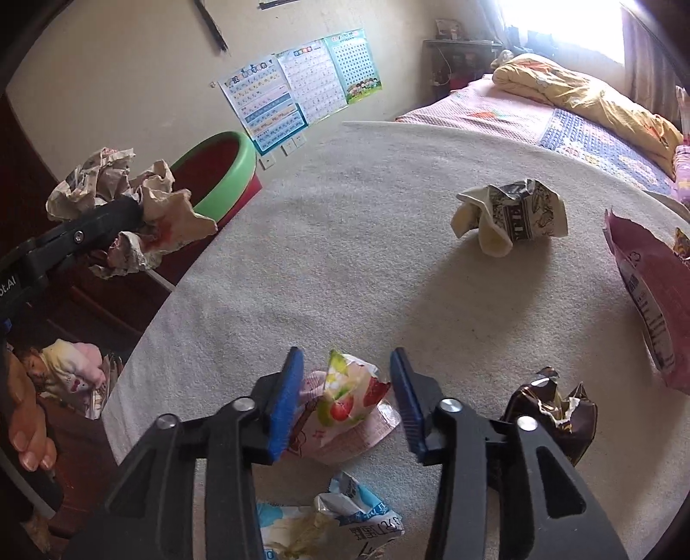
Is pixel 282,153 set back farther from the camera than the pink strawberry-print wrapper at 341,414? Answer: Yes.
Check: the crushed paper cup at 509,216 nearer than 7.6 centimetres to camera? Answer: No.
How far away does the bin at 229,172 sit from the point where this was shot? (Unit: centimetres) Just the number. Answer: 25
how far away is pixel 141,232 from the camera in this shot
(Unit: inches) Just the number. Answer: 4
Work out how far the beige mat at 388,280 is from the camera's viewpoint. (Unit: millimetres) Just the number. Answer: 168
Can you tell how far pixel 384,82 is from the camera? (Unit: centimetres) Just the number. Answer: 161
